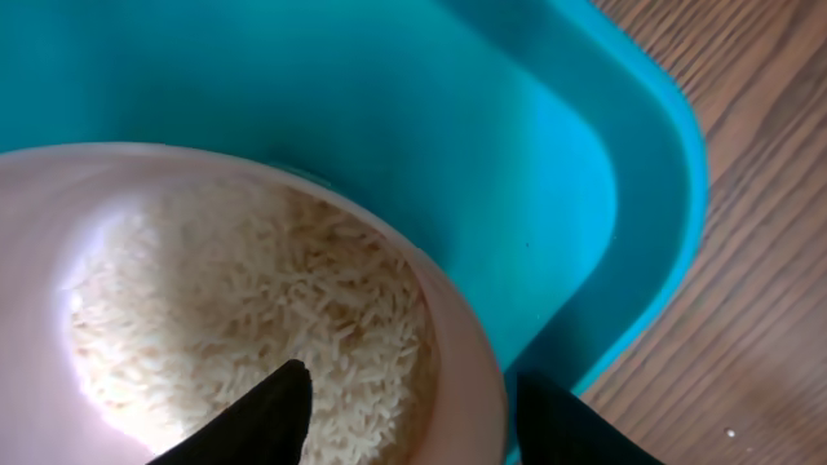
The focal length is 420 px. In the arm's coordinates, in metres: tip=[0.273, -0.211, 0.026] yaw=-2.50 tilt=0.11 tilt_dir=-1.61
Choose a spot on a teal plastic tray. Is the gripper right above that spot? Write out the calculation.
Teal plastic tray: pixel (481, 114)
Where the gripper would land: (406, 334)
Gap right in the picture ≈ 0.020 m
Gap up in the picture ≈ 0.056 m
Picture right, in the arm's axes = (cos(yaw), sin(yaw)) = (cos(-2.50), sin(-2.50)) = (-0.801, -0.598)
Picture up, in the arm's axes = (-sin(yaw), cos(yaw)) = (0.598, -0.801)
Move = gap right × picture right + gap up × picture up = 0.020 × (-0.801, -0.598) + 0.056 × (0.598, -0.801) = (0.017, -0.057) m
New position = tip + move = (0.273, -0.211) + (0.017, -0.057) = (0.290, -0.268) m
Distance to move = √(0.017² + (-0.057)²) = 0.059 m
Lined up (within 0.02 m)? 0.059 ≥ 0.02, so no
